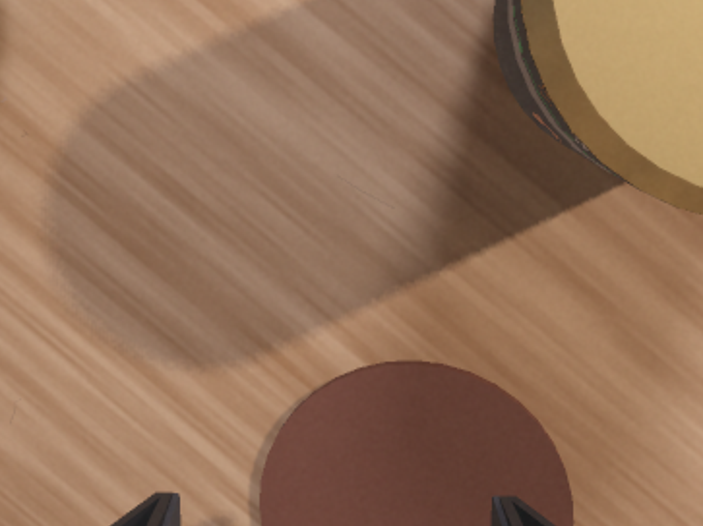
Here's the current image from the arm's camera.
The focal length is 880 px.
What depth does the camera see the coaster at [405, 501] at? Measure in meters.
0.256 metres, roughly.
How far does the camera sit from pixel [82, 333]? Measure in meters.
Depth: 0.262 metres.
Camera distance of pixel [256, 113]? Measure in meters.
Close to 0.243 metres.
